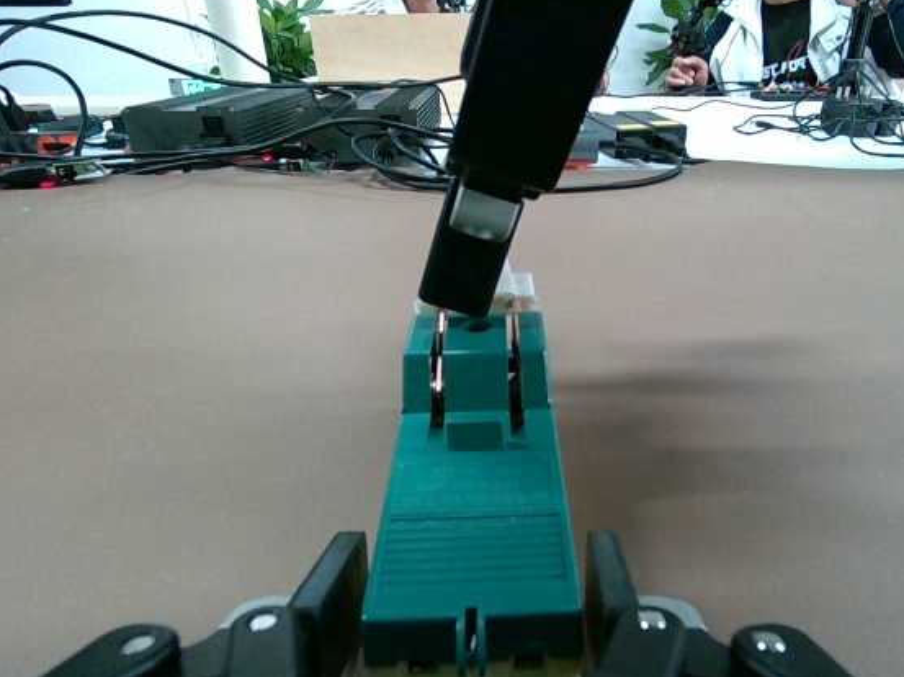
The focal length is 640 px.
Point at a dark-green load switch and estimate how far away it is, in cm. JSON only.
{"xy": [471, 525], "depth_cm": 14.2}
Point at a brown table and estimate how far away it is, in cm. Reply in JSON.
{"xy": [816, 378], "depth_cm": 25.5}
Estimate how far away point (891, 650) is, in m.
0.15
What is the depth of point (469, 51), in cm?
16.2
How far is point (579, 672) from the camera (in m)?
0.13
